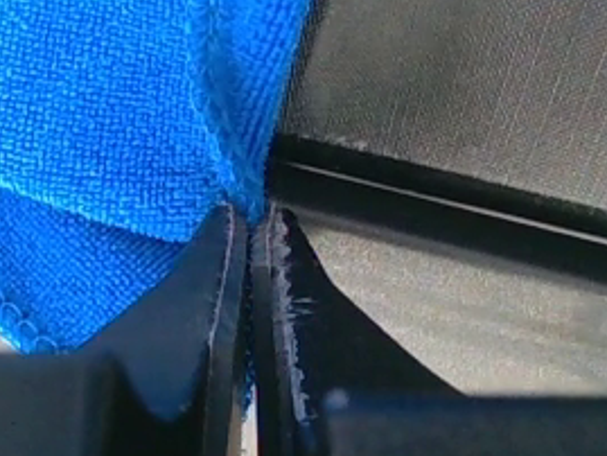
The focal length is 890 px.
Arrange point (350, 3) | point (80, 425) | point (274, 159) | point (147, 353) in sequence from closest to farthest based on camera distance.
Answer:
point (80, 425) → point (147, 353) → point (350, 3) → point (274, 159)

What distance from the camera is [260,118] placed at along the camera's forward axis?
13.2 cm

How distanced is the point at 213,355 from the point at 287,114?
6.4 centimetres

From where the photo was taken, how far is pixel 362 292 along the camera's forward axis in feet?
0.521

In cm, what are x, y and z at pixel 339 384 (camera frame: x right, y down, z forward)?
(0.3, 1.3, 7.8)

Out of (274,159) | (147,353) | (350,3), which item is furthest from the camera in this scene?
(274,159)

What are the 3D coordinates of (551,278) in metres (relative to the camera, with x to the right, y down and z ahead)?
(0.040, 0.008, 0.148)

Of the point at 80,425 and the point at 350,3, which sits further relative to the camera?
the point at 350,3

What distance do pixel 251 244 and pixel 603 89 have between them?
55mm

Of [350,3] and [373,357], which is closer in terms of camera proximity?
[373,357]

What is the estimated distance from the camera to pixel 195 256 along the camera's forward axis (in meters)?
0.116

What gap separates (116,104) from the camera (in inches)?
5.34

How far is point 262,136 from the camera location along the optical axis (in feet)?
0.439

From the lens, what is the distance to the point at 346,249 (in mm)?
154

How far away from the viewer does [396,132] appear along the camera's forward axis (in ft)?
0.454

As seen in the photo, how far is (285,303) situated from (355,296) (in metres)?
0.061

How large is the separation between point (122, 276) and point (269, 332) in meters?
0.068

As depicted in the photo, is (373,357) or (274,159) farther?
(274,159)

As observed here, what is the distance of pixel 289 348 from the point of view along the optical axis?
87mm

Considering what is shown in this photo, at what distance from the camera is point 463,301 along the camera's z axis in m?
0.155

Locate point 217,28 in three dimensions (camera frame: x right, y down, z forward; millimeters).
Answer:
(-12, -28, 123)
